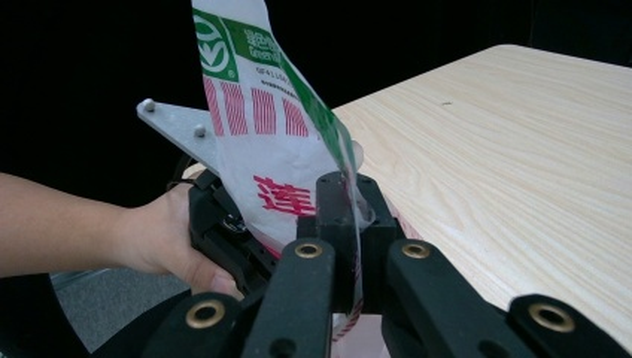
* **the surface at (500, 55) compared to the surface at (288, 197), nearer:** the surface at (288, 197)
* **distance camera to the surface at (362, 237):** 8.0 centimetres
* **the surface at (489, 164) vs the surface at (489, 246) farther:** the surface at (489, 164)
